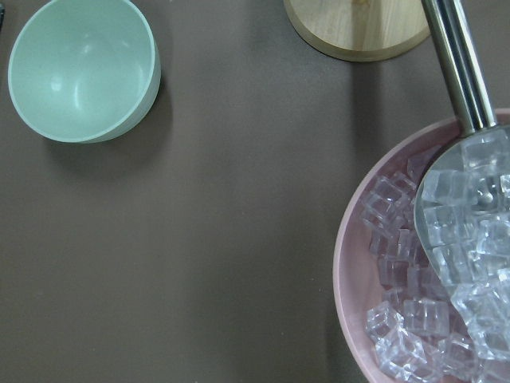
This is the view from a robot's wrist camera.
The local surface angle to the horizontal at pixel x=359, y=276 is 66 degrees.
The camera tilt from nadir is 10 degrees.
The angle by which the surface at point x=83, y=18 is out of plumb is 22 degrees.
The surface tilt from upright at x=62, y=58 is 36 degrees.
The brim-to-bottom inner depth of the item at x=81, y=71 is 5 cm.
